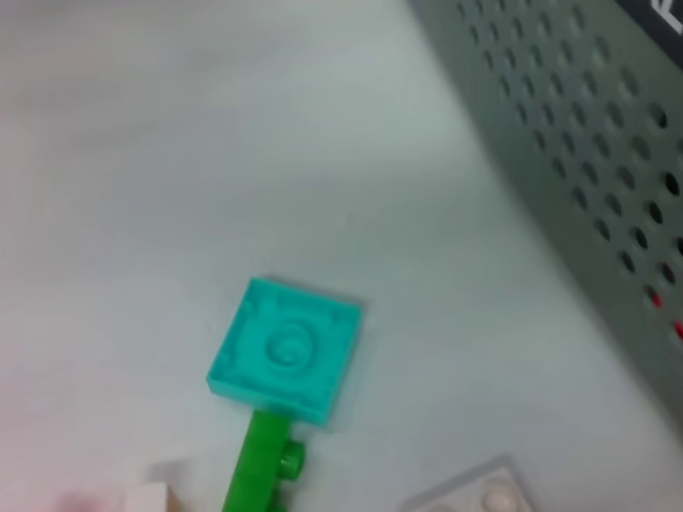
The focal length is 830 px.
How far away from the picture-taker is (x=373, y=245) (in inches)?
9.62

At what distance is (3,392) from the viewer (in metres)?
0.22

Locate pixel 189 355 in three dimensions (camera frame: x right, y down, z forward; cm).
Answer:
(-4.1, 2.7, 22.7)

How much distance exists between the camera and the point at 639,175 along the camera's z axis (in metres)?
0.18

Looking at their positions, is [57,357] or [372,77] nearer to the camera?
[57,357]

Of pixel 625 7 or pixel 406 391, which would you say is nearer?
pixel 625 7

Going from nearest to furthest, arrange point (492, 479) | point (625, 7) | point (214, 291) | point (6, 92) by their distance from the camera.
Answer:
point (625, 7)
point (492, 479)
point (214, 291)
point (6, 92)

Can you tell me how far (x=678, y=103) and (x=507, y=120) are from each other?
0.08 metres

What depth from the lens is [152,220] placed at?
0.820 feet

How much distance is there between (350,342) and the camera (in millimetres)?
218

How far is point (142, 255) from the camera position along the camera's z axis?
244 mm

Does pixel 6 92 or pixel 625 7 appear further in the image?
pixel 6 92

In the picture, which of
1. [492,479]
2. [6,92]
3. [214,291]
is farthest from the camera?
[6,92]

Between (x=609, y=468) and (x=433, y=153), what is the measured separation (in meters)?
0.11

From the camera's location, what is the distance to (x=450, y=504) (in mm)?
199

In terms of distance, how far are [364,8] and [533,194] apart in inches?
4.16

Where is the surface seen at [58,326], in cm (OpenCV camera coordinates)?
(-7.6, 1.9, 23.2)

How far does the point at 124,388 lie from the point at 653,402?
0.14m

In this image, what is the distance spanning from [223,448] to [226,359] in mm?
22

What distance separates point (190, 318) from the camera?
233 millimetres

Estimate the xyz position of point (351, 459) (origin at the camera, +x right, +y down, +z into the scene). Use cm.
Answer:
(0.3, 5.1, 21.1)

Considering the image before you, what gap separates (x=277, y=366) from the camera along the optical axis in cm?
21.4

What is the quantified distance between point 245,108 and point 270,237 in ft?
0.17
